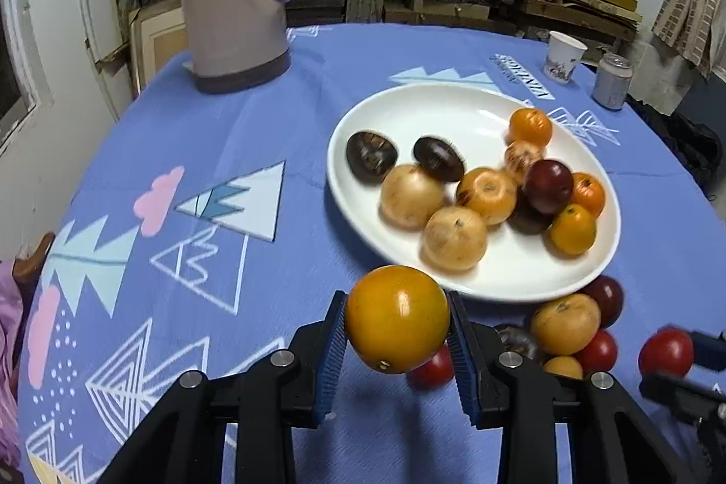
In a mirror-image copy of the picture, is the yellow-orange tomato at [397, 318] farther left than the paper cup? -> no
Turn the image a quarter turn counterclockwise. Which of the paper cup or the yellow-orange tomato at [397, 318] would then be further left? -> the paper cup
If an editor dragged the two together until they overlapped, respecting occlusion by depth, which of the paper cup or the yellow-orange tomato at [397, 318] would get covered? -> the paper cup
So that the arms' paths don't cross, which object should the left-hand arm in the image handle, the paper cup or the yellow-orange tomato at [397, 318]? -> the yellow-orange tomato
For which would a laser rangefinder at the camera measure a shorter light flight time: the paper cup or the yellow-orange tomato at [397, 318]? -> the yellow-orange tomato
